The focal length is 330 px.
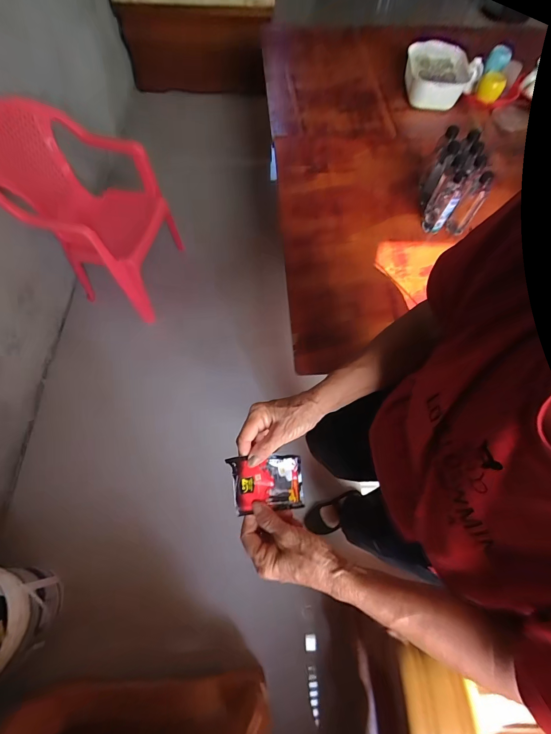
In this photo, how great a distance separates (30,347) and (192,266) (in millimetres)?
693

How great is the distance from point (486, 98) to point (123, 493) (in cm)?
225.1

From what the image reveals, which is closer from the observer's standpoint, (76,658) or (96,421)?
(76,658)

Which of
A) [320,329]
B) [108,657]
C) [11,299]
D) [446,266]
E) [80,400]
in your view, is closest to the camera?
[446,266]

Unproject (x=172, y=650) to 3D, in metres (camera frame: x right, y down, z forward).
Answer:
(-0.311, 0.857, 0.999)

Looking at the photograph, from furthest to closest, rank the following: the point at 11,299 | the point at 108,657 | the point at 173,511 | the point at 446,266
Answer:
the point at 173,511 → the point at 11,299 → the point at 108,657 → the point at 446,266

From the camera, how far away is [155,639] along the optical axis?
102.5 centimetres

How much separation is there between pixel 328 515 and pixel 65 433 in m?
1.129

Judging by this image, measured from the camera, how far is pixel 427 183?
1.050m

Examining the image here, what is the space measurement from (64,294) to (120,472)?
2.686 feet

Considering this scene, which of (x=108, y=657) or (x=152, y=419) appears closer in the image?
(x=108, y=657)

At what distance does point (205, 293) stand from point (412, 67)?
3.924 feet

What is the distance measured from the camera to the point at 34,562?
1217 mm

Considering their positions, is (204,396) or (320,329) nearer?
(320,329)

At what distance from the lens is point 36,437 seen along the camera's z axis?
1327 millimetres

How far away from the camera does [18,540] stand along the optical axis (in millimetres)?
1201

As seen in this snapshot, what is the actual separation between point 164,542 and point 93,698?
0.663 meters

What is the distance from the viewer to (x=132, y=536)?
4.832 ft

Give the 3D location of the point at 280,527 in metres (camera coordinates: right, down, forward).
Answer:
(0.005, 0.179, 0.367)

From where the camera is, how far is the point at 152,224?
3.948ft

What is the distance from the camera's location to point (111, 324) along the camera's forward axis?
145.8 cm

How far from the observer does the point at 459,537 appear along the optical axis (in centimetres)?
29.1

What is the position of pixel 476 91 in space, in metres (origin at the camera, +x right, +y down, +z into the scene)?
(0.779, -1.068, 1.282)
